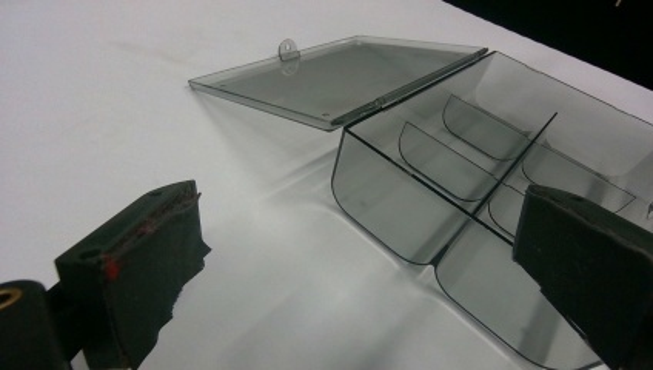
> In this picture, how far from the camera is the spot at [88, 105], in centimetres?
19.1
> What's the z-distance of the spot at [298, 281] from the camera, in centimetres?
13.9
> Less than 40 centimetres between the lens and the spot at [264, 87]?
Yep.
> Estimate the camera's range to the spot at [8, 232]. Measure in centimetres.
13.1
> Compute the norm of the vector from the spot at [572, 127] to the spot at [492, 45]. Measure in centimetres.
21.4
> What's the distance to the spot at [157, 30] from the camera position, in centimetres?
27.0
